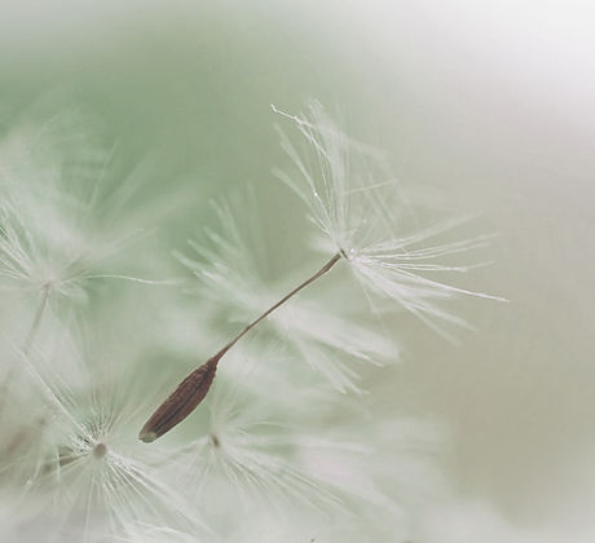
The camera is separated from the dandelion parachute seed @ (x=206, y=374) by 5.1 cm.
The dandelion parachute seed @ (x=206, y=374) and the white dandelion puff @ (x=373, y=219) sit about 1.1 cm from each other.
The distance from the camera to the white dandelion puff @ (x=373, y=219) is 5.7 cm.
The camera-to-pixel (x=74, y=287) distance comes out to 5.7 cm.
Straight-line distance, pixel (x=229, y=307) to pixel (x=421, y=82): 1.9 cm.
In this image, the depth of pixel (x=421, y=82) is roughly 6.9 cm.
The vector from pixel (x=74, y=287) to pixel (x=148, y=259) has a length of 0.4 cm.
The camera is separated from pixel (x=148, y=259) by 5.9 cm.
